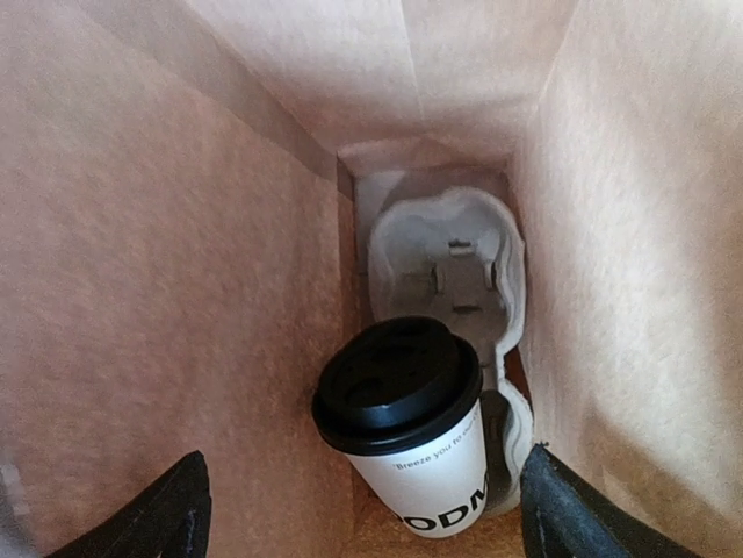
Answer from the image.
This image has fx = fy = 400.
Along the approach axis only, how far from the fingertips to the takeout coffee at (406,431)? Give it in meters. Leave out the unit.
0.055
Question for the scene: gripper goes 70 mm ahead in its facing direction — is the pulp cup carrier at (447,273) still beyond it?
Yep.
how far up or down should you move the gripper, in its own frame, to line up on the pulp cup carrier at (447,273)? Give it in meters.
0.024 down
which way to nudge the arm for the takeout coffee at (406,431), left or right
right
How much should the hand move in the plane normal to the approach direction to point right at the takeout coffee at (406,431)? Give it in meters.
0.018 right / 0.043 down
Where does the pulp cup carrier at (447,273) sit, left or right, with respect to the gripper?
right
